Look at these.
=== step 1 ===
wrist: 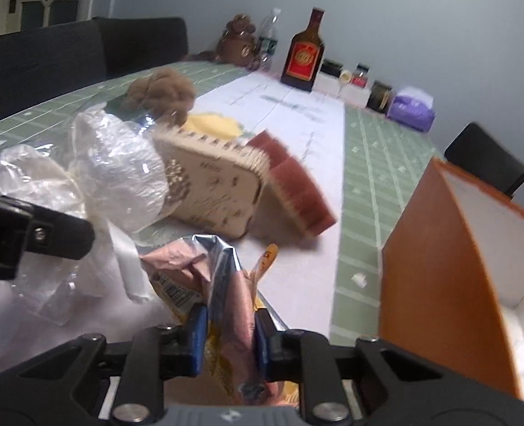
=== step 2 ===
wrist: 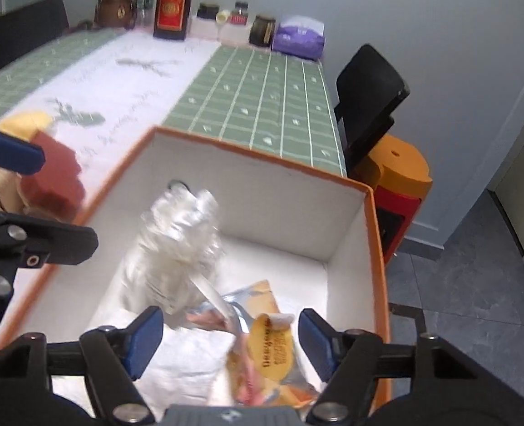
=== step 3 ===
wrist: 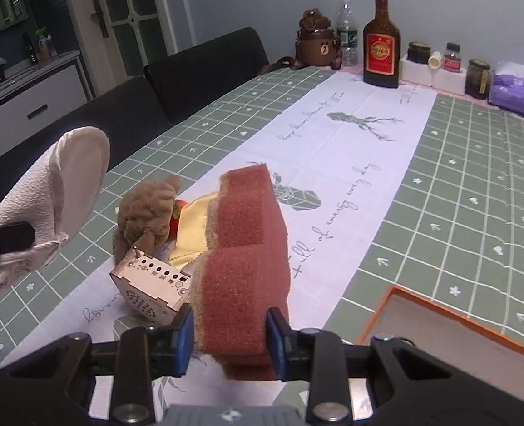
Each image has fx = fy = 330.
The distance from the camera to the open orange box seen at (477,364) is 0.210 metres.
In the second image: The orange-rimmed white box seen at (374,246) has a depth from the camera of 0.266 metres.
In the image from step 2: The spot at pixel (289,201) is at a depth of 0.332 metres.
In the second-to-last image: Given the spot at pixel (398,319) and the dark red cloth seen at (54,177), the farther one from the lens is the spot at pixel (398,319).
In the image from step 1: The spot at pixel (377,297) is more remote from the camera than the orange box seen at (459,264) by 0.118 metres.
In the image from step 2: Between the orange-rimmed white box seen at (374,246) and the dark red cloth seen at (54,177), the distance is 0.314 metres.
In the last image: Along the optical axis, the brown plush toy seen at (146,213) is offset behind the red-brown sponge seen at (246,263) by 0.215 metres.
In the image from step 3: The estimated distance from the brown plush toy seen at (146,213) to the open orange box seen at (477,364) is 0.352 metres.
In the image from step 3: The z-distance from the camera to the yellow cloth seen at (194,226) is 0.438 metres.
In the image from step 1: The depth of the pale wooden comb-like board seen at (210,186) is 0.274 metres.
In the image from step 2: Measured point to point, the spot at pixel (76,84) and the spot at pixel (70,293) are 0.544 metres apart.
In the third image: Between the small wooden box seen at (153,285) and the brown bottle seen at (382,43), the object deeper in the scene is the brown bottle.
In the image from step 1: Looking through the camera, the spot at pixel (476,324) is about 0.132 metres away.
